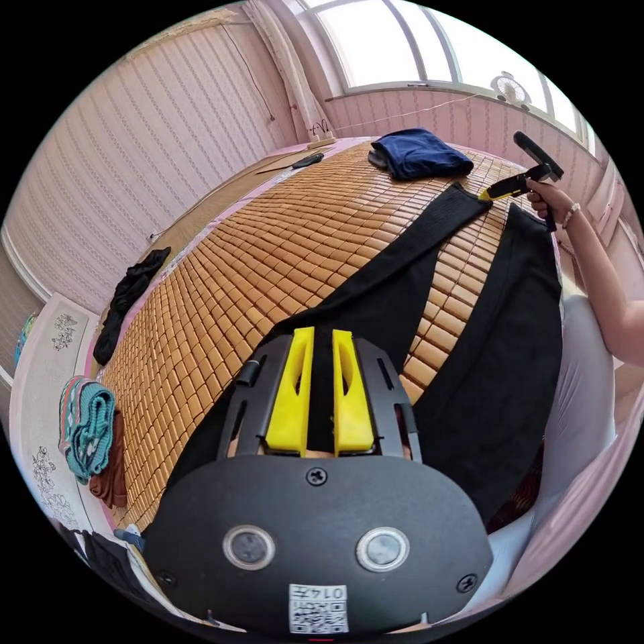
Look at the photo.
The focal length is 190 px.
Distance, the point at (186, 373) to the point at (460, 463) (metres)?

0.53

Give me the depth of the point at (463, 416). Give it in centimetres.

19

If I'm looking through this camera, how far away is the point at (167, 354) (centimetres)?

42

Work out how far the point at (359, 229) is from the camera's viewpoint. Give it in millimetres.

430

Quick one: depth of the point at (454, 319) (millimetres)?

257

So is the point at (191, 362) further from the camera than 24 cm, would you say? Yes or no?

Yes

